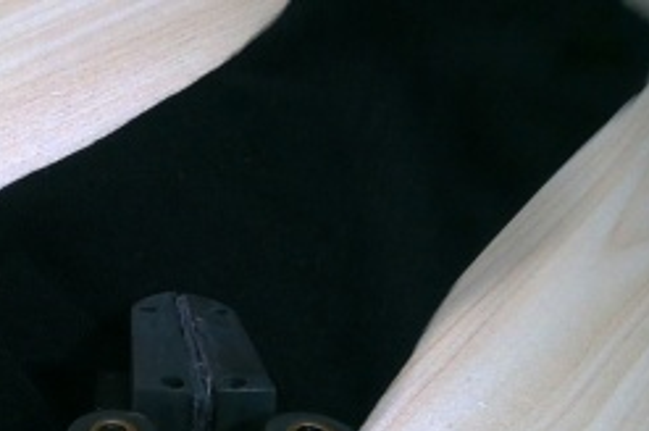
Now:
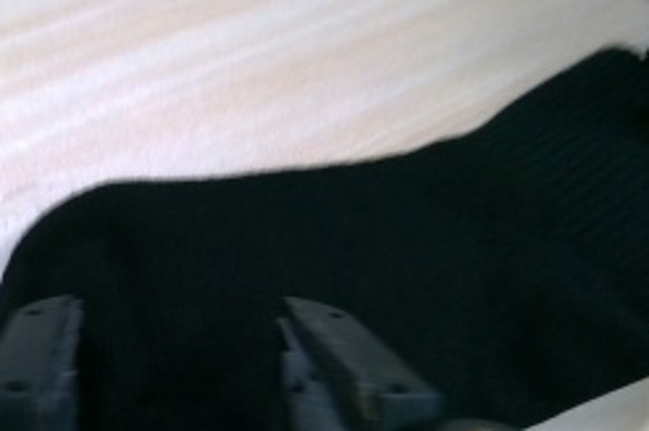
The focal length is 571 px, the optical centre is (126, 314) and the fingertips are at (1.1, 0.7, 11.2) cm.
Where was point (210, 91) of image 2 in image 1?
[89, 55]
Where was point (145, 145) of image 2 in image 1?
[12, 120]
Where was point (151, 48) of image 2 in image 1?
[17, 15]
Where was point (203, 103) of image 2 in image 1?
[78, 69]
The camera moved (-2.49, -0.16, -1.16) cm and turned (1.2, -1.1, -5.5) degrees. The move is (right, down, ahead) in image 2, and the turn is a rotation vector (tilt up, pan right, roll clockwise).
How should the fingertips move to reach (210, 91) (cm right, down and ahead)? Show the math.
In image 1: (89, 55)
Lens distortion: small
Without the rotation = (89, 55) rotated by (-1.2, 1.1, 5.5) degrees = (124, 68)
Shift in x = 124 - 210 = -86 px
Pixels from centre = 124 - 126 = -2 px
Depth = (focal length * move right - pixels from centre * move ahead) / shift = (571 * (-2.49) - (-2) * (-1.16)) / (-86) = (-1421.79 - 2.32) / (-86) = -1424.11 / (-86) = 16.6 cm
Right of the camera = (x - centre x) * depth / focal length = (210 - 126) * 16.6 / 571 = 2.4 cm
Down from the camera = (y - centre y) * depth / focal length = (91 - 314) * 16.6 / 571 = -6.5 cm
From the fingertips = (right, down, depth) - fingertips = (2.4, -6.5, 16.6) - (1.1, 0.7, 11.2) = (1.3, -7.2, 5.4) cm
Would closing now pinch that exact spot? no
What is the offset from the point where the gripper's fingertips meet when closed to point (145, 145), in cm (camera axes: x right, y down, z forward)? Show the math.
In image 1: (12, 120)
Lens distortion: small
Without the rotation = (12, 120) rotated by (-1.2, 1.1, 5.5) degrees = (42, 124)
Shift in x = 42 - 145 = -103 px
Pixels from centre = 42 - 126 = -84 px
Depth = (focal length * move right - pixels from centre * move ahead) / shift = (571 * (-2.49) - (-84) * (-1.16)) / (-103) = (-1421.79 - 97.44) / (-103) = -1519.23 / (-103) = 14.7 cm
Right of the camera = (x - centre x) * depth / focal length = (145 - 126) * 14.7 / 571 = 0.5 cm
Down from the camera = (y - centre y) * depth / focal length = (145 - 314) * 14.7 / 571 = -4.4 cm
From the fingertips = (right, down, depth) - fingertips = (0.5, -4.4, 14.7) - (1.1, 0.7, 11.2) = (-0.6, -5.1, 3.5) cm
Would closing now pinch that exact spot? no
